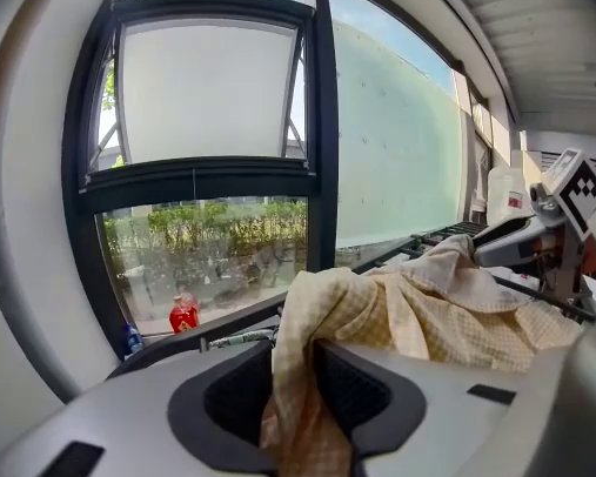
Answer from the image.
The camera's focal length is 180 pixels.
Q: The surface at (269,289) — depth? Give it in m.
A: It's 0.80 m away.
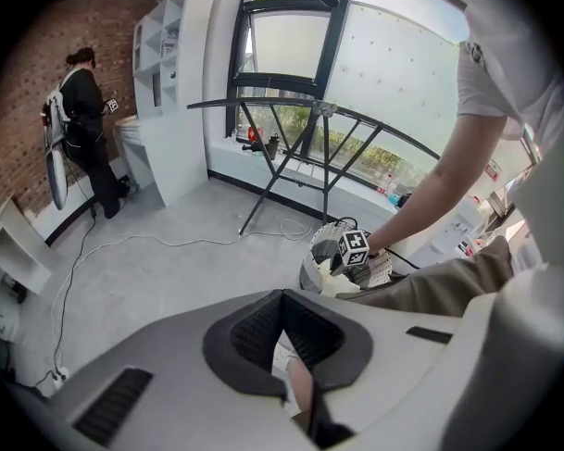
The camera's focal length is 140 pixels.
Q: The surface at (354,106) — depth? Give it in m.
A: It's 0.87 m away.
